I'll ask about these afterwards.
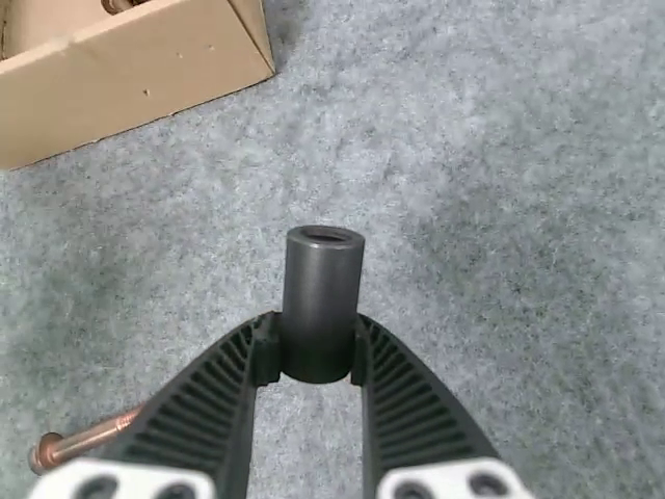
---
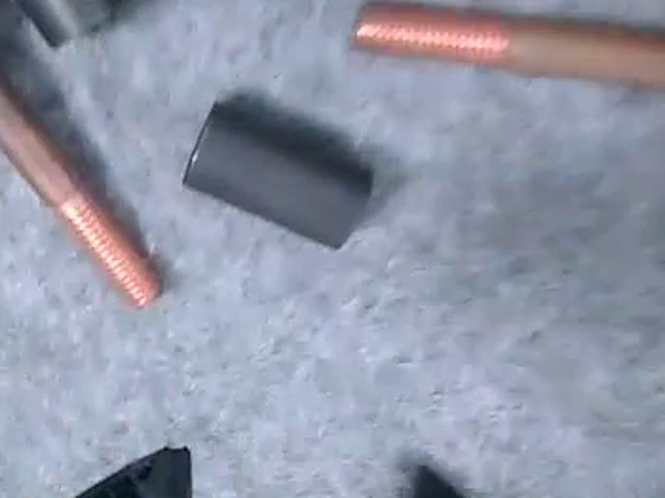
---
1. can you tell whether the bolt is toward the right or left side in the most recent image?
left
